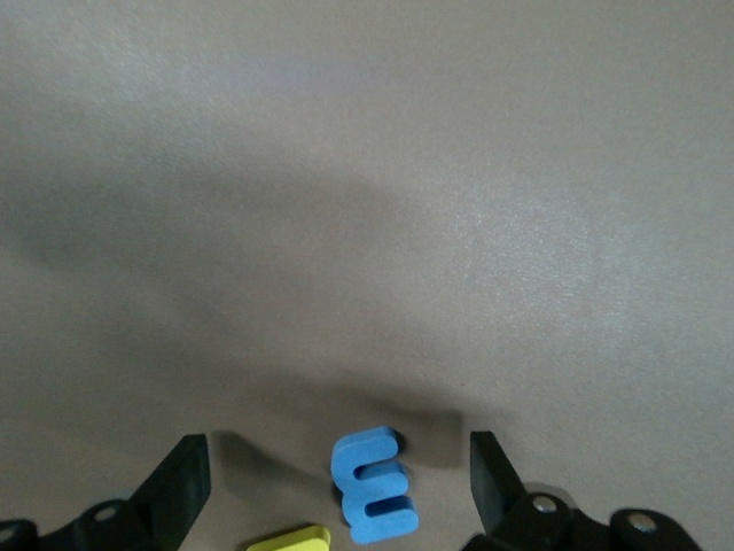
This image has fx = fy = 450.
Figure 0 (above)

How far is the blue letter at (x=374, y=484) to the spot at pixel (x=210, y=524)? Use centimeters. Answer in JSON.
{"result_cm": 6.2}

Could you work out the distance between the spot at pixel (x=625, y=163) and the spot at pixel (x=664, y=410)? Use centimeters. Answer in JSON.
{"result_cm": 8.8}

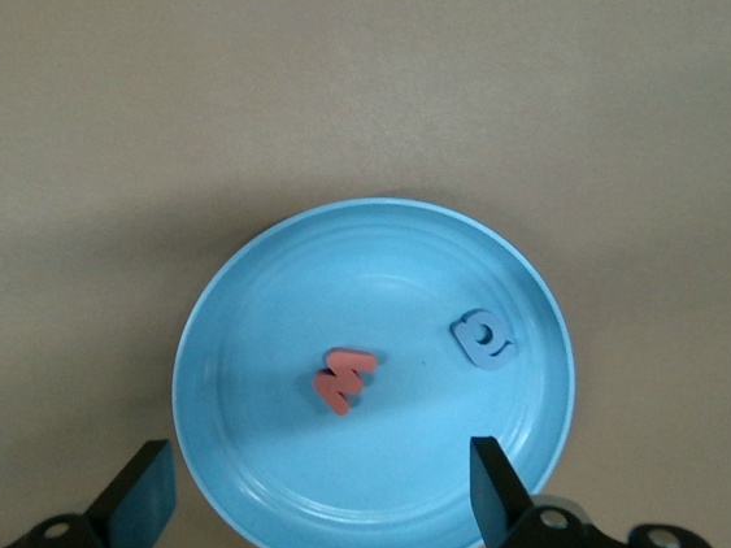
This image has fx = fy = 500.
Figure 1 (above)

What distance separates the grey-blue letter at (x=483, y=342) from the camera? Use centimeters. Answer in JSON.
{"result_cm": 26.1}

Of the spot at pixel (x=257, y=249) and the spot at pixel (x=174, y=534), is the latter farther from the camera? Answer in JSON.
{"result": true}

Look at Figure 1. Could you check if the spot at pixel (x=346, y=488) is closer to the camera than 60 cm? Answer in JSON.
{"result": true}

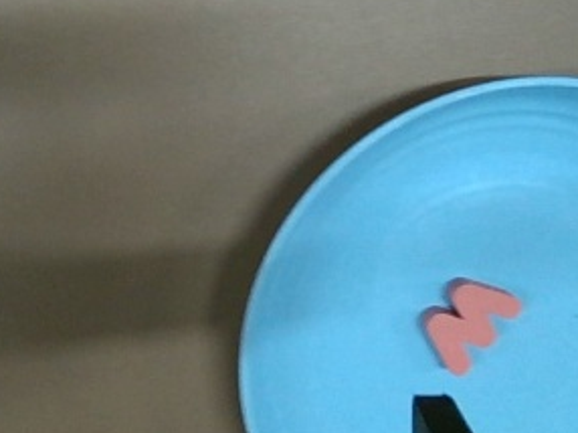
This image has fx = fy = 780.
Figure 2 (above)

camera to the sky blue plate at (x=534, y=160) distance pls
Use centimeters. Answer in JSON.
{"result_cm": 28.2}

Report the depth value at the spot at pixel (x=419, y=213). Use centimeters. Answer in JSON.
{"result_cm": 28.3}

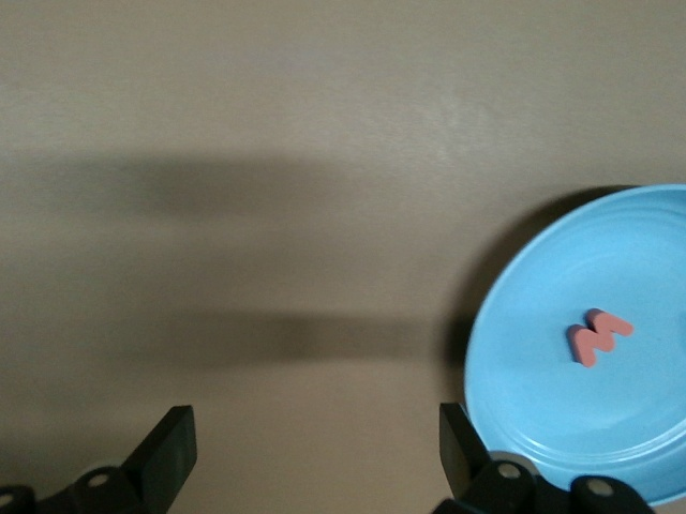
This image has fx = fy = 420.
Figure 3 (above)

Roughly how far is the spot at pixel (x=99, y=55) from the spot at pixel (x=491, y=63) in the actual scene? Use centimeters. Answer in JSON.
{"result_cm": 19.8}

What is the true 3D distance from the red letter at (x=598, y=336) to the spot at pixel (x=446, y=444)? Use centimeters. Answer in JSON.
{"result_cm": 15.2}

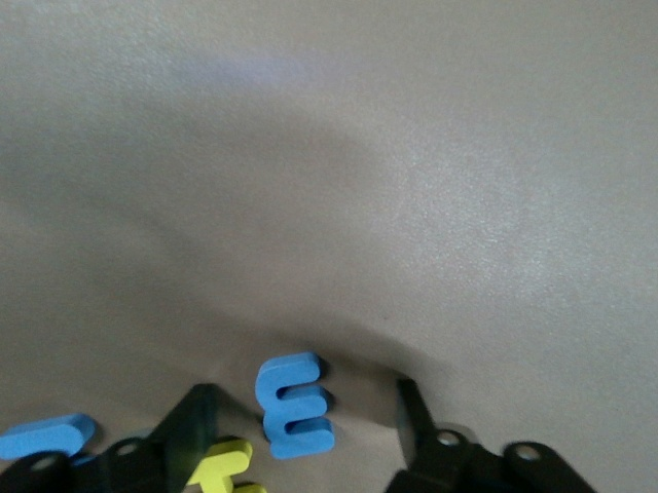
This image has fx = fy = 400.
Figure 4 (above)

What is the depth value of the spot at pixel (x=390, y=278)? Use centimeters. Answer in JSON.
{"result_cm": 14.3}

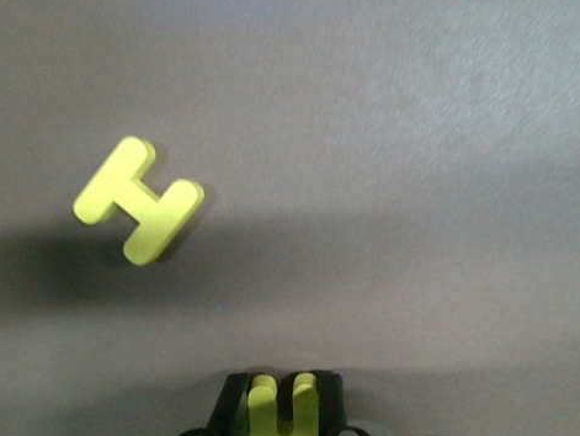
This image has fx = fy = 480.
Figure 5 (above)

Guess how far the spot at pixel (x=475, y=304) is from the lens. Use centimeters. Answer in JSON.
{"result_cm": 15.3}

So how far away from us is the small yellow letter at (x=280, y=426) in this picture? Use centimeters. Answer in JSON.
{"result_cm": 15.2}

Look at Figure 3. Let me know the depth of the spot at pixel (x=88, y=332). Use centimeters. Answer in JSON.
{"result_cm": 23.4}

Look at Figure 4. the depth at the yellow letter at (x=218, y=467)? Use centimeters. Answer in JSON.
{"result_cm": 14.4}

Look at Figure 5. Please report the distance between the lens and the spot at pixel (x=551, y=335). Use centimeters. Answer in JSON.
{"result_cm": 15.2}

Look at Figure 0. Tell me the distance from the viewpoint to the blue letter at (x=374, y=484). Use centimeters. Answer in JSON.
{"result_cm": 14.9}

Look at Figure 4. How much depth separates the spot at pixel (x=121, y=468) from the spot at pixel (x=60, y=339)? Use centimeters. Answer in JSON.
{"result_cm": 4.5}

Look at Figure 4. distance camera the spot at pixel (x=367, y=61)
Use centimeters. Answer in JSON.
{"result_cm": 13.2}

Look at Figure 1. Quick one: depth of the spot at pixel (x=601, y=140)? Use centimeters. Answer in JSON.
{"result_cm": 25.6}

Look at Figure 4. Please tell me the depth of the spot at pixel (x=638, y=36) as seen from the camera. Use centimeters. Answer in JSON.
{"result_cm": 13.3}

